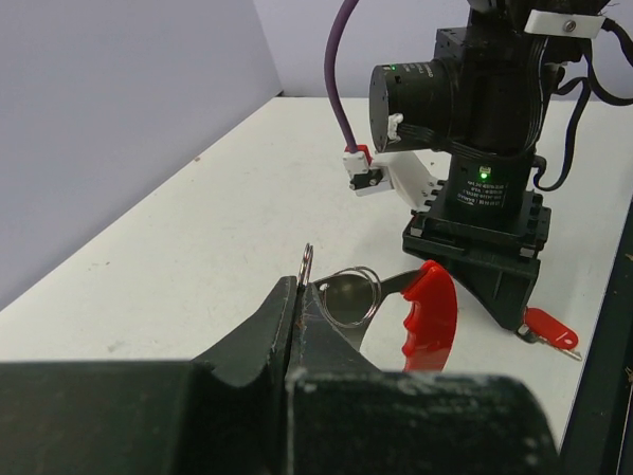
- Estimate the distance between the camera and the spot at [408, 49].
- 761 millimetres
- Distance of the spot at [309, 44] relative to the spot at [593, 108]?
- 547 millimetres
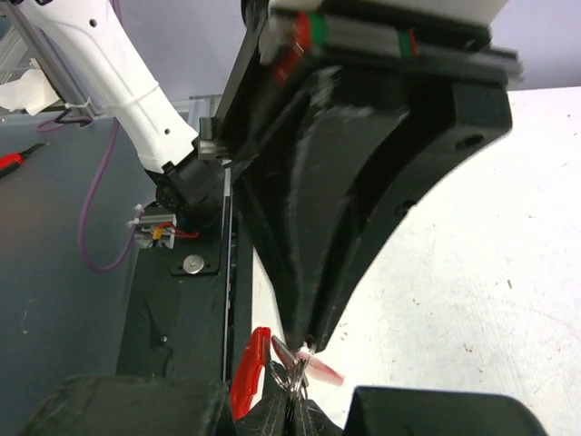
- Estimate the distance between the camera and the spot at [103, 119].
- 689 millimetres
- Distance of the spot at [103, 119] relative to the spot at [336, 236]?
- 711 millimetres
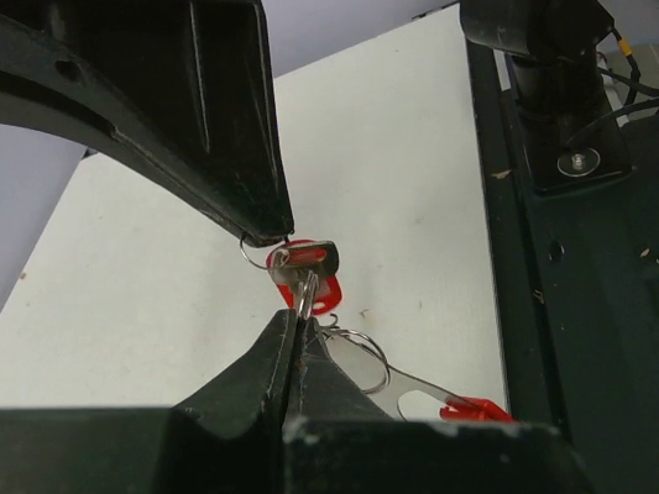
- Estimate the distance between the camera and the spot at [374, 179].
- 498 millimetres
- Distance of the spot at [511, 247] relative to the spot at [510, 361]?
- 96 millimetres
